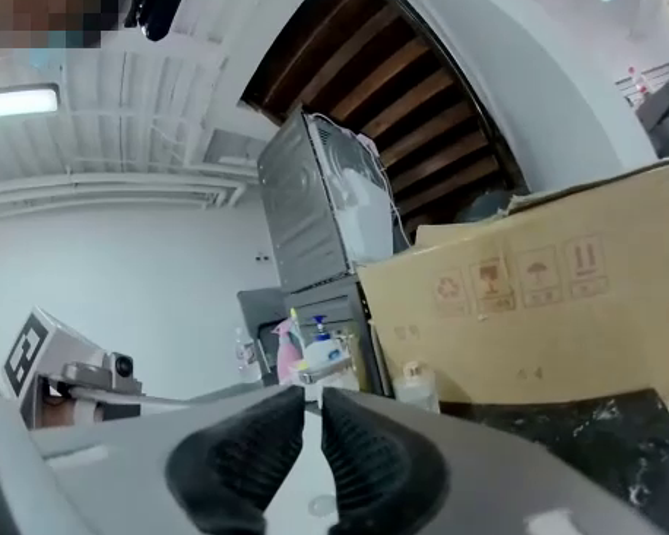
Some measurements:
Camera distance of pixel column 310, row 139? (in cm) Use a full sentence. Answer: In this image, the depth of pixel column 310, row 139 is roughly 91.7 cm.
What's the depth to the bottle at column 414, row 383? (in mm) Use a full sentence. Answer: From the lens, the bottle at column 414, row 383 is about 306 mm away.
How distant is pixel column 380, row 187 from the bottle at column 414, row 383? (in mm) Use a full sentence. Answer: Measured point to point, the bottle at column 414, row 383 and pixel column 380, row 187 are 987 mm apart.
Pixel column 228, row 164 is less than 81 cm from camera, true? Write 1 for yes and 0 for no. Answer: 0
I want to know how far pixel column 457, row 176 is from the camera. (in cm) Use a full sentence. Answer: The distance from the camera to pixel column 457, row 176 is 183.0 cm.
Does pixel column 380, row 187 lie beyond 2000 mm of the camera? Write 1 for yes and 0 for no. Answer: 0
